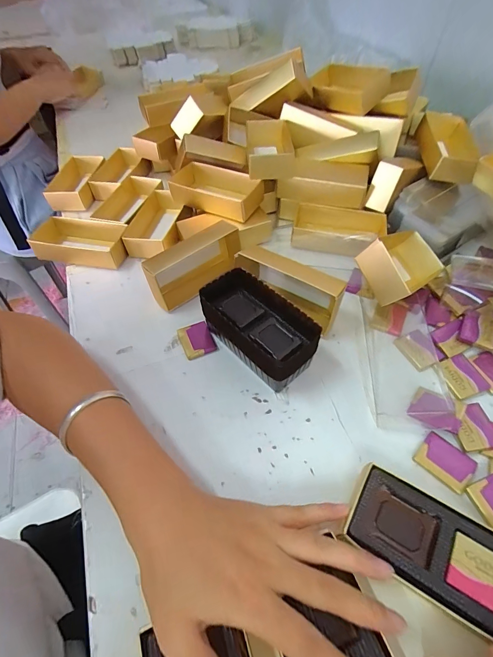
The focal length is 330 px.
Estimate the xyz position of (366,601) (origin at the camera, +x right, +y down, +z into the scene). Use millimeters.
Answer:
(68, 155, 187)

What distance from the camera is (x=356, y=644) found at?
0.186 meters

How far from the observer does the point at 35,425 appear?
1083mm

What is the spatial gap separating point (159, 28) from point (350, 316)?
119.0 centimetres

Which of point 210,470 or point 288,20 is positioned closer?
point 210,470

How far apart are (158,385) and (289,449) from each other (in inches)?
5.49

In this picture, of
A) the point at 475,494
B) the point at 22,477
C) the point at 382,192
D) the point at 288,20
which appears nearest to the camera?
the point at 475,494

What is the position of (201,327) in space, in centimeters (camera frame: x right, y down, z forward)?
(-4.9, -0.1, 36.1)

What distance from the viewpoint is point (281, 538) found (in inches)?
8.05

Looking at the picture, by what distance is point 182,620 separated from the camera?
0.175m

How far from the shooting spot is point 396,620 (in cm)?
18.6

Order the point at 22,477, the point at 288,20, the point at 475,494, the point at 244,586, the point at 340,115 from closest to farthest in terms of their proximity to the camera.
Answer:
the point at 244,586, the point at 475,494, the point at 340,115, the point at 288,20, the point at 22,477

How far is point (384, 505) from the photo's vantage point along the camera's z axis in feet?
0.768

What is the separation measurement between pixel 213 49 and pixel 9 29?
0.999 meters

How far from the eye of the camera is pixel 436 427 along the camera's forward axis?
0.283m

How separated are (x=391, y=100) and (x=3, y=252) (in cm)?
98.7

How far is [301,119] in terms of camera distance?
471 millimetres

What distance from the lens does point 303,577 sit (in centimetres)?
18.9

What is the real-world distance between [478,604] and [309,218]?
0.413 metres

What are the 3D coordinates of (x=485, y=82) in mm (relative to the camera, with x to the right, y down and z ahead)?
(439, -452, 607)

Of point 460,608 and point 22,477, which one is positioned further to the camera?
point 22,477

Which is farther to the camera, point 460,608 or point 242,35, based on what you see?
point 242,35

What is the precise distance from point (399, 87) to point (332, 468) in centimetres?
50.8
